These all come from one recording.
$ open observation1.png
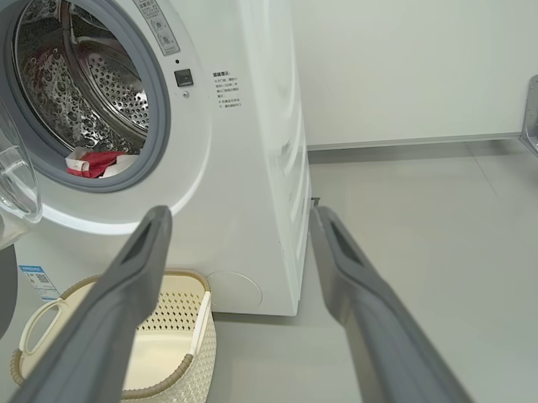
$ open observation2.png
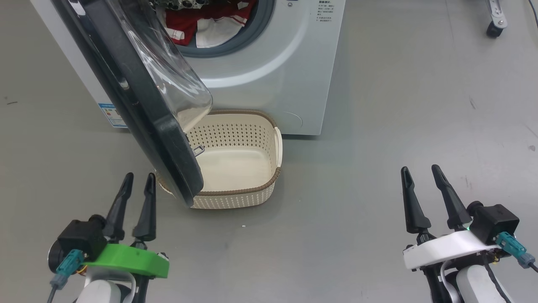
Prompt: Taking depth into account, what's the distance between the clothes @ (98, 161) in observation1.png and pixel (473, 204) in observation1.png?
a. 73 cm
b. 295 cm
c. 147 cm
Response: a. 73 cm

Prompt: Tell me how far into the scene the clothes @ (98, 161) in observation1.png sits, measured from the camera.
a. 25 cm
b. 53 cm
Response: b. 53 cm

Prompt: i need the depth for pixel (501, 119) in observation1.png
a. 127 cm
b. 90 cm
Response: b. 90 cm

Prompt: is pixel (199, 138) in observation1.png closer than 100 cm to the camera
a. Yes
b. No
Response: a. Yes

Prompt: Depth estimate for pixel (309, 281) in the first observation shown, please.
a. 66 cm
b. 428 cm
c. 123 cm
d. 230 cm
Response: a. 66 cm

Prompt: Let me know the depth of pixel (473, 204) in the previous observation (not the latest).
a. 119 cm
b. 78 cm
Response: b. 78 cm

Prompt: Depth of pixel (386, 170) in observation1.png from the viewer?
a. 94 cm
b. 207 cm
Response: a. 94 cm

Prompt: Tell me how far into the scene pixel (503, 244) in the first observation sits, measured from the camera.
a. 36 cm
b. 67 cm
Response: b. 67 cm

